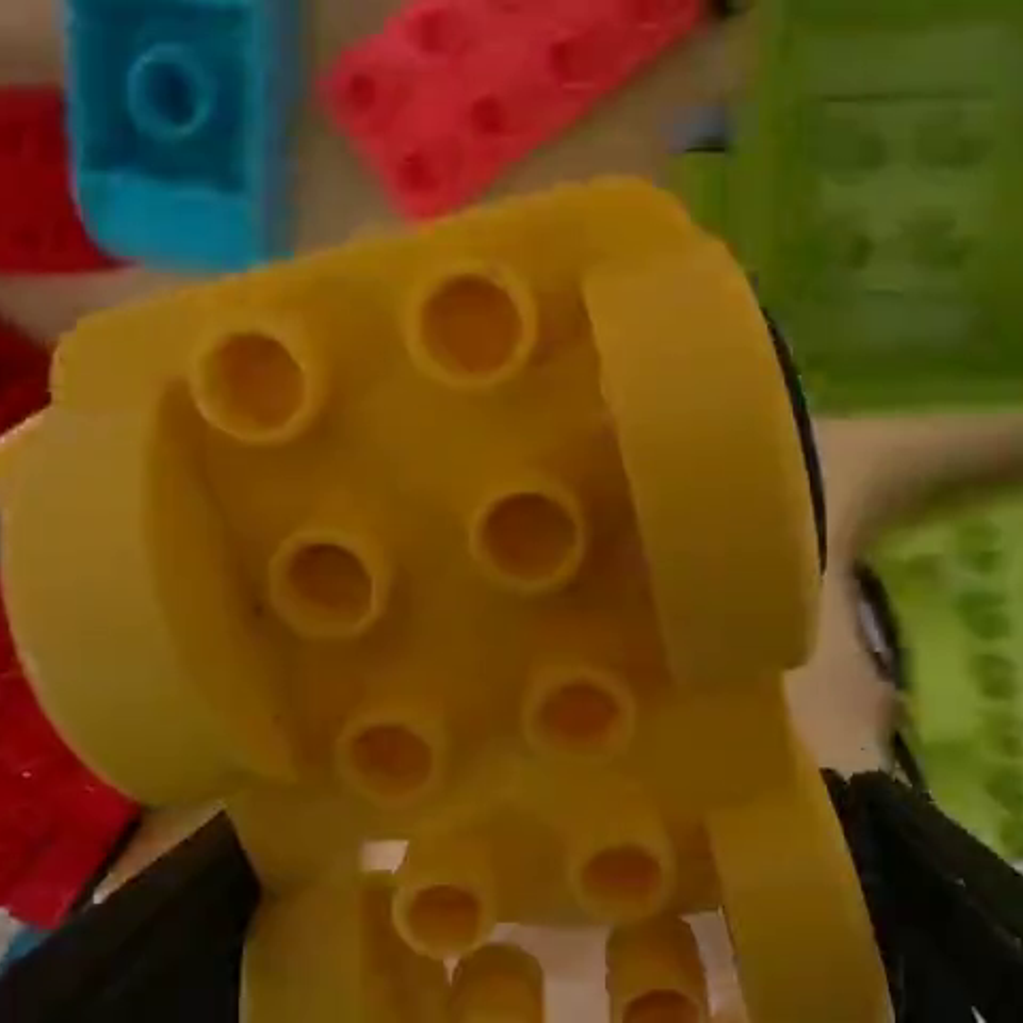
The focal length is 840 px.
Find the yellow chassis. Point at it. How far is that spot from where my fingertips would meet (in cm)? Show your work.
Where the fingertips would meet: pixel (576, 821), depth ≈ 9.5 cm
Yellow chassis: pixel (444, 457), depth ≈ 6.4 cm
Ahead = object depth − fingertip depth = 6.4 − 9.5 = -3.1 cm
Right of the fingertips ≈ -1.0 cm
Down from the fingertips ≈ -3.9 cm
Total distance = √(ahead² + right² + down²) = √((-3.1)² + (-1.0)² + (-3.9)²) = 5.1 cm
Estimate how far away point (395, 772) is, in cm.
7.1
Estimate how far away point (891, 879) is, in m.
0.081
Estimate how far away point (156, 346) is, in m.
0.064
